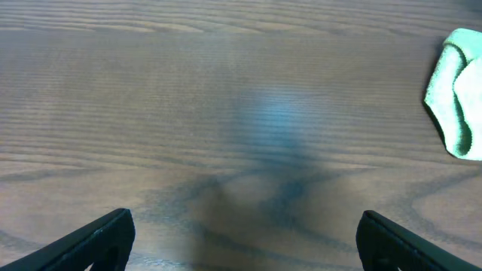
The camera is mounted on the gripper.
With respect to the gripper tips, the lateral displacement of the green cloth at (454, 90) is 22.6 cm to the right.
The estimated depth of the green cloth from the camera is 25.8 cm.
